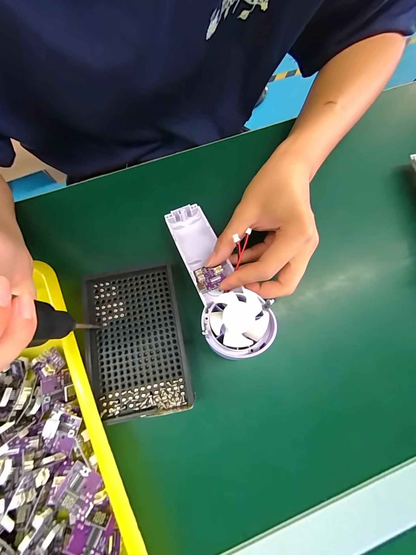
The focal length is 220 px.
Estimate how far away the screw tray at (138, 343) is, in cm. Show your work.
Endpoints: (120, 272), (146, 416)
True size ≈ 14.0 cm
Size in pixels = √((146 − 120)² + (416 − 272)²) = 146 px
Depth = focal length × true size ÷ size in pixels = 220 × 14.0 ÷ 146 = 21.1 cm
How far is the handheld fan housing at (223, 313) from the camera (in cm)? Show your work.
Endpoints: (196, 204), (247, 358)
True size ≈ 15.9 cm
Size in pixels = √((247 − 196)² + (358 − 204)²) = 162 px
Depth = focal length × true size ÷ size in pixels = 220 × 15.9 ÷ 162 = 21.6 cm
